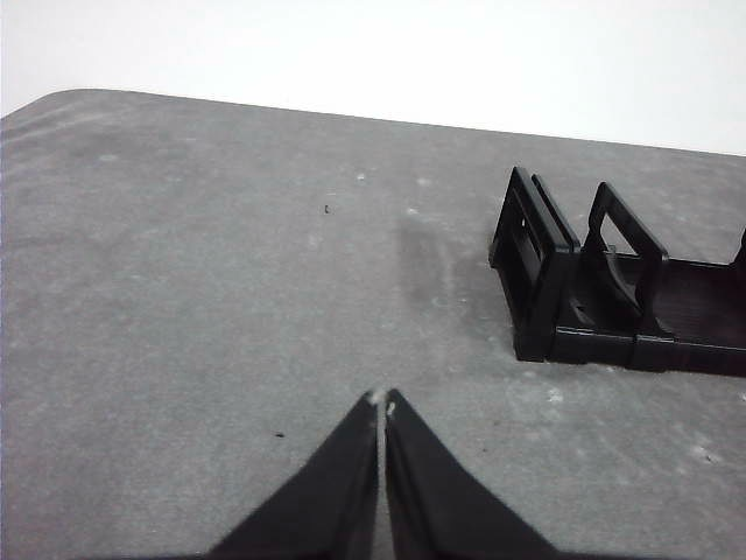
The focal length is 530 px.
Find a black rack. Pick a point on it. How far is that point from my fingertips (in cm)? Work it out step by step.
Where the fingertips would meet: pixel (386, 407), depth ≈ 12.3 cm
Black rack: pixel (646, 309), depth ≈ 31.8 cm
Ahead = object depth - fingertip depth = 31.8 - 12.3 = 19.5 cm
Right of the fingertips ≈ 15.7 cm
Down from the fingertips ≈ -1.2 cm
Distance = √(ahead² + right² + down²) = √(19.5² + 15.7² + (-1.2)²) = 25.1 cm
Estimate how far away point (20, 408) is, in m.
0.25
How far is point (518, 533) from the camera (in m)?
0.07
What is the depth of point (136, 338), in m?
0.30
